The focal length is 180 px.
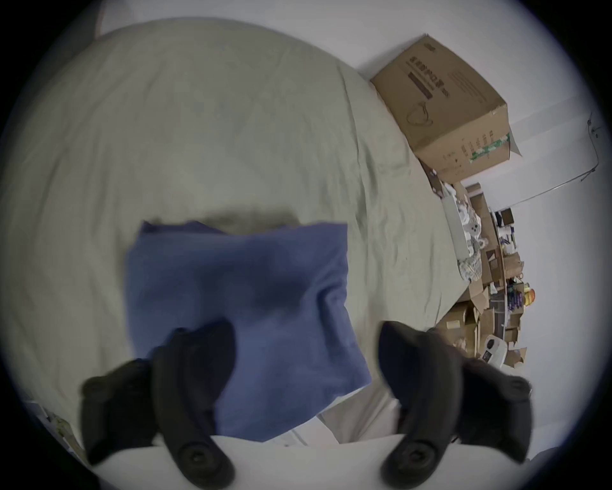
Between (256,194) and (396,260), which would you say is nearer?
(256,194)

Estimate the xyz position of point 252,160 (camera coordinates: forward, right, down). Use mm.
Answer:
(201, -66, -104)

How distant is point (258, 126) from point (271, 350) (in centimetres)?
28.5

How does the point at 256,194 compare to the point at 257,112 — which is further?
the point at 257,112

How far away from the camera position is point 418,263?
36.7 centimetres

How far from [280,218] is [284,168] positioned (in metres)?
0.07

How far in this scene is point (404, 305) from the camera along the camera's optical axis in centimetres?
30.1

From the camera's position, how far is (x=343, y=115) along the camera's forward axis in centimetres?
35.2

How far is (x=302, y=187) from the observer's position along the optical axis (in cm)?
23.3

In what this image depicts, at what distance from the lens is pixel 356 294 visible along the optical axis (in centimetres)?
24.1

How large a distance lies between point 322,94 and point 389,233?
0.36 m

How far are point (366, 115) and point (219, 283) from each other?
57.4 centimetres

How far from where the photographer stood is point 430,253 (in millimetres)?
423

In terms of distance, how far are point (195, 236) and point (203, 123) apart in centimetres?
15.9

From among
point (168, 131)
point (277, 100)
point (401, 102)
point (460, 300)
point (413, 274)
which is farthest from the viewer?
point (460, 300)

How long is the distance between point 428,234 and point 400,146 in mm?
317

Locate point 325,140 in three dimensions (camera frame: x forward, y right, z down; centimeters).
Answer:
(28.5, 3.4, -18.5)

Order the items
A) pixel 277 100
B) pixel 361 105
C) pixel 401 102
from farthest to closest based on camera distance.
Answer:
pixel 401 102 > pixel 361 105 > pixel 277 100

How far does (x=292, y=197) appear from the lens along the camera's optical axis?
0.22 metres

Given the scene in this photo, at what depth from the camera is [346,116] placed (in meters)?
0.36

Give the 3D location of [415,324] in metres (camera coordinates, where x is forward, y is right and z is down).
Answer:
(0.315, 0.231, 0.165)

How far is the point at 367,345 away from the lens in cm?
23.5

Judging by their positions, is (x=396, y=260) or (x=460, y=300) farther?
(x=460, y=300)
